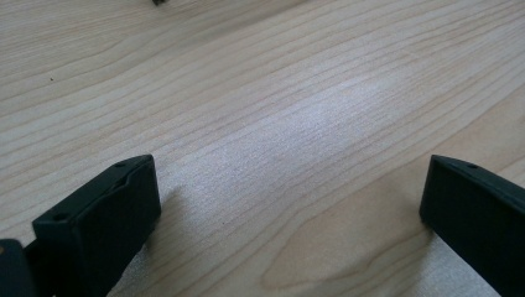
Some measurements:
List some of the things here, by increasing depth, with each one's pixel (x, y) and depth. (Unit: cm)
small dark object: [83, 245], 6.3 cm
small dark object: [478, 212], 7.5 cm

